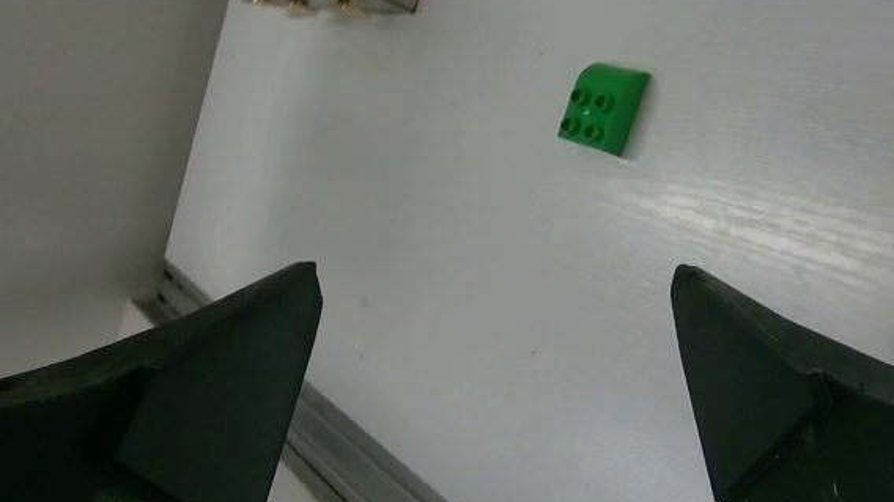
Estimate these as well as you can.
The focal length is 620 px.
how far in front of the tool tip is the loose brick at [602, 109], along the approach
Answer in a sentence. That'd be 16cm.
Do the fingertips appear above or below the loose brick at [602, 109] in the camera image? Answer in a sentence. In the camera image, the fingertips are below the loose brick at [602, 109].
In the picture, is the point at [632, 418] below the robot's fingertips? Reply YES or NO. YES.
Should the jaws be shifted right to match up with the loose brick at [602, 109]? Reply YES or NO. YES.
